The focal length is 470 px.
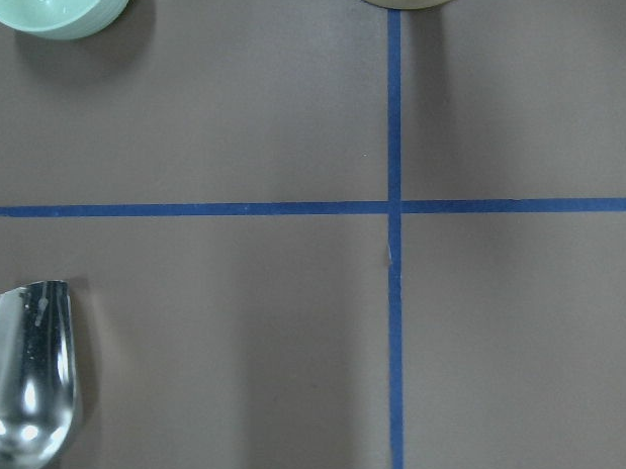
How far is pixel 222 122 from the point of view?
0.386 metres

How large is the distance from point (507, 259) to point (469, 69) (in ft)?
0.485

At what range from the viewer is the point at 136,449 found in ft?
1.260

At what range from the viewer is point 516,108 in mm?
351

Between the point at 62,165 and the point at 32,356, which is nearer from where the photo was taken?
the point at 32,356

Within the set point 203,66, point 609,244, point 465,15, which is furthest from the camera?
point 203,66

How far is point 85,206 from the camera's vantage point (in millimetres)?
401

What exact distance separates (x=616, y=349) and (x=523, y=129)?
0.563 feet

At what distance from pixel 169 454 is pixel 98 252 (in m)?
0.177

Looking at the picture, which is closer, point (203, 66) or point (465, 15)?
point (465, 15)

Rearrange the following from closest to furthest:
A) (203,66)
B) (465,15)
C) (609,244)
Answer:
(609,244) → (465,15) → (203,66)

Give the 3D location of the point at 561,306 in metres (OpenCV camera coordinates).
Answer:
(0.181, 0.053, 0.340)

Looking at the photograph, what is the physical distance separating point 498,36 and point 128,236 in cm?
33.6

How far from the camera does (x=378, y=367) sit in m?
0.357

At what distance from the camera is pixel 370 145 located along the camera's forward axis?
0.367 meters

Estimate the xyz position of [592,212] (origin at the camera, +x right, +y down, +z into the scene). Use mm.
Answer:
(203, -16, 340)

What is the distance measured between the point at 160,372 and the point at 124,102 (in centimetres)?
23.0

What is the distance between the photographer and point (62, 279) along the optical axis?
0.403m

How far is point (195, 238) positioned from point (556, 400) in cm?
30.0

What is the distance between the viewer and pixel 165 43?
398 millimetres

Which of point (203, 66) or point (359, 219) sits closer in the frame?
point (359, 219)

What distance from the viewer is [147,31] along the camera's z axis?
0.401 meters

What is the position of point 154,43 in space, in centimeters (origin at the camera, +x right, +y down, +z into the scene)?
(-13.6, -16.3, 39.9)
